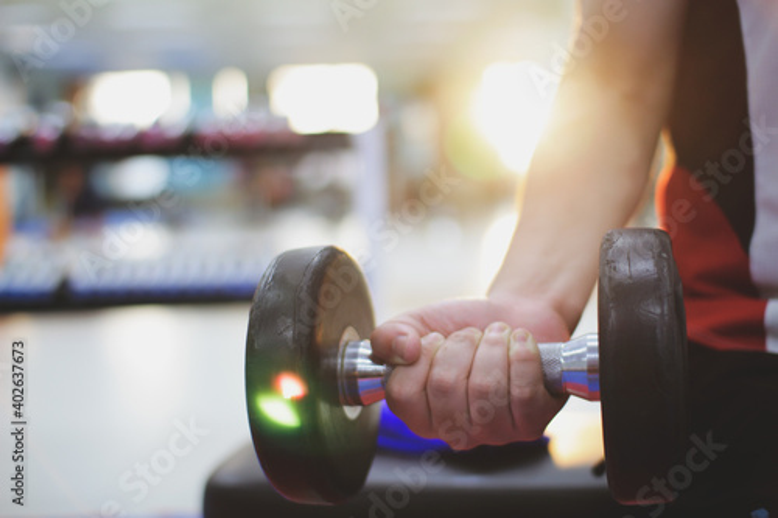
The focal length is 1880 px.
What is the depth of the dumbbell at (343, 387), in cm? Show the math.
Edge pixels: (245, 365), (686, 365)
True size ≈ 24.7 cm
Size in the image = 686 − 245 = 441 px
Depth = focal length × true size / size in the image = 1880 × 24.7 / 441 = 105.3 cm
